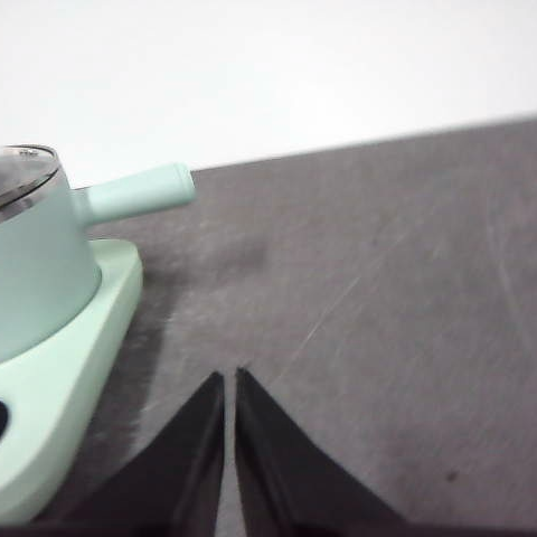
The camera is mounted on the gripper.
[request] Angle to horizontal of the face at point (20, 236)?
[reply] 89°.
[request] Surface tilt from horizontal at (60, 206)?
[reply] 90°.
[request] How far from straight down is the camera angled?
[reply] 60°.
